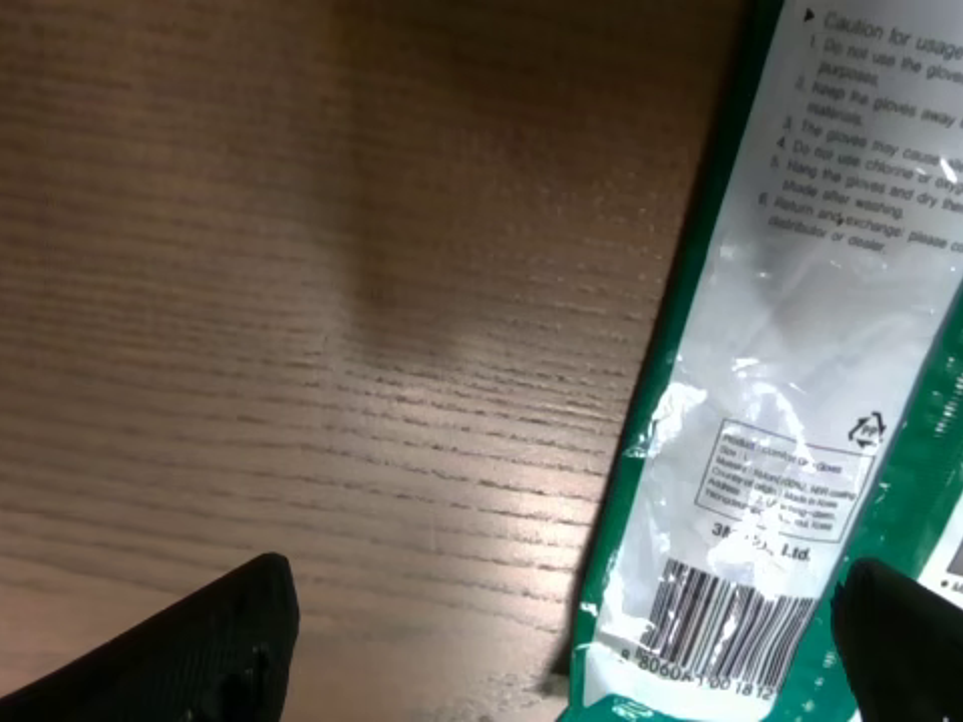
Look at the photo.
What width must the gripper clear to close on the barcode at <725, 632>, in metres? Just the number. 0.034
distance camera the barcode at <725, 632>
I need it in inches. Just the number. 6.0
